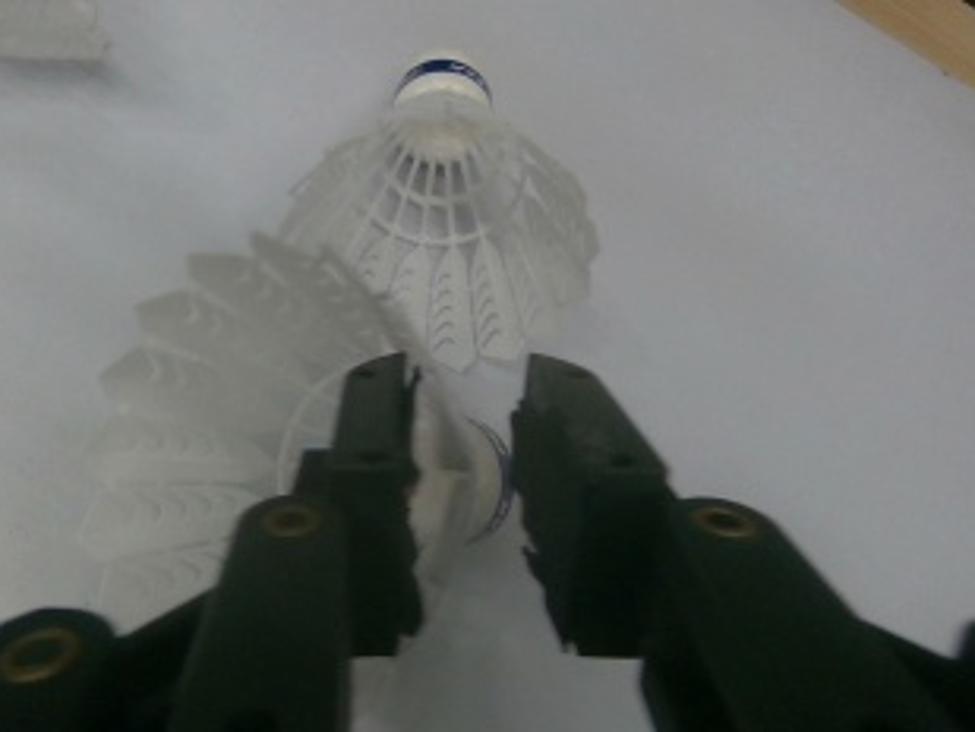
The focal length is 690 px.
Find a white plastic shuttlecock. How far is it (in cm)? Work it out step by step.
Position in the image: (446, 209)
Endpoints: (363, 136), (551, 324)
Apparent size = sqrt((551 - 363)^2 + (324 - 136)^2) = 266 px
True size ≈ 6.2 cm
Depth = focal length * true size / apparent size = 690 * 6.2 / 266 = 16.1 cm
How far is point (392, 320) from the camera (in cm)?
15.9
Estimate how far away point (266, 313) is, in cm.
15.6
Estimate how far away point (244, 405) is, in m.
0.145
